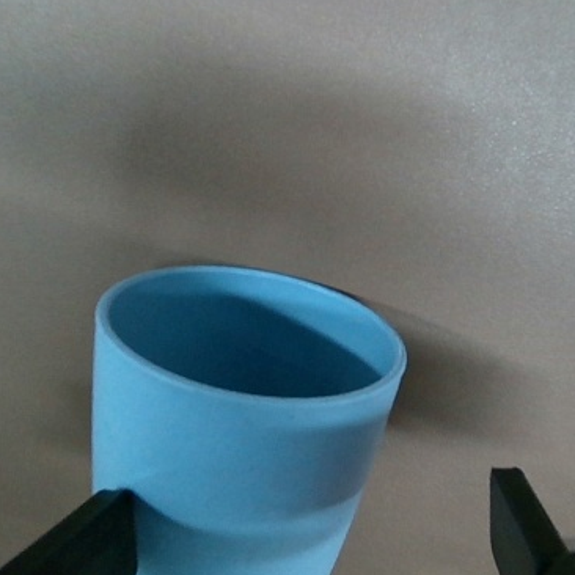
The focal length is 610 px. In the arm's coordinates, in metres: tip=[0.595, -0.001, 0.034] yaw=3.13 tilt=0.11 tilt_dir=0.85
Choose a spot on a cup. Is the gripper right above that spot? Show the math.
Cup: at (245, 478)
Spot straight below the gripper: (312, 481)
Gap right in the picture ≈ -0.011 m
Gap up in the picture ≈ 0.018 m
Picture right, in the arm's axes = (cos(yaw), sin(yaw)) = (cos(3.13), sin(3.13)) = (-1.000, 0.012)
Picture up, in the arm's axes = (-sin(yaw), cos(yaw)) = (-0.012, -1.000)
Move = gap right × picture right + gap up × picture up = -0.011 × (-1.000, 0.012) + 0.018 × (-0.012, -1.000) = (0.011, -0.018) m
Target = tip + move = (0.595, -0.001) + (0.011, -0.018) = (0.606, -0.019) m
Length of the move = √(0.011² + (-0.018)²) = 0.021 m
Lined up (within 0.02 m)? 0.021 ≥ 0.02, so no
